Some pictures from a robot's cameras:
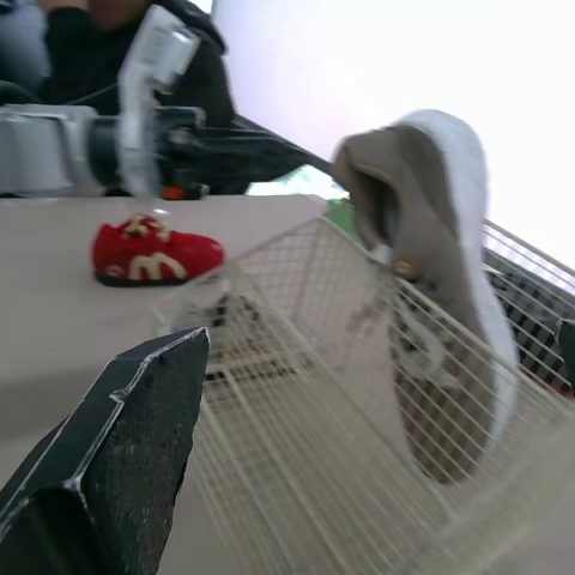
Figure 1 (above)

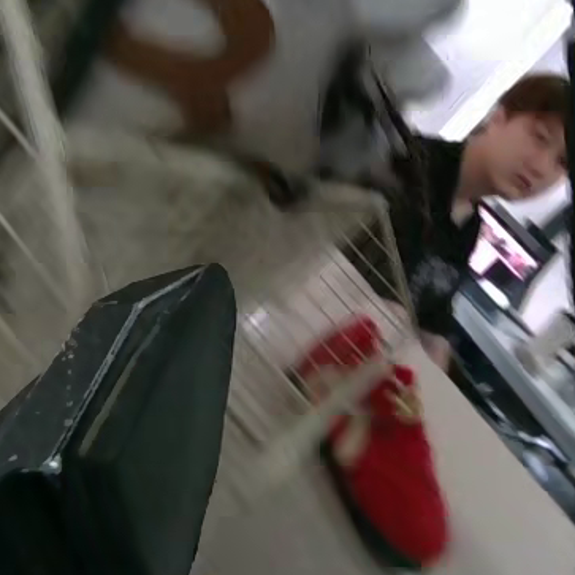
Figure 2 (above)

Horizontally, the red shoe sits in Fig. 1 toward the left.
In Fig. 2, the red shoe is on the right.
